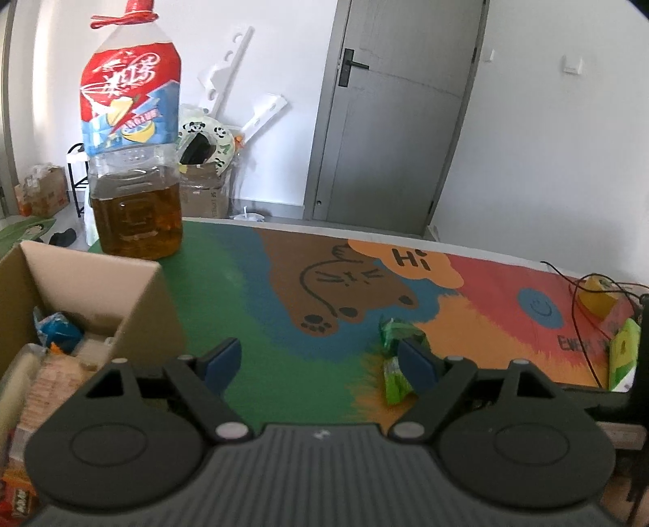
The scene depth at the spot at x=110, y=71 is one hundred seventy-six millimetres.
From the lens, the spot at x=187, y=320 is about two hundred sixty millimetres away.
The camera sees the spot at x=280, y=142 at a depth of one thousand six hundred forty-six millimetres.
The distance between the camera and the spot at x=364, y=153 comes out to one thousand seven hundred three millimetres.
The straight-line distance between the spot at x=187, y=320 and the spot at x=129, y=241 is one hundred nineteen millimetres.
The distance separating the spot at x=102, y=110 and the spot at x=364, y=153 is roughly one thousand six hundred seventy-five millimetres.
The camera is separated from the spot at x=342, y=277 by three hundred fifty millimetres.
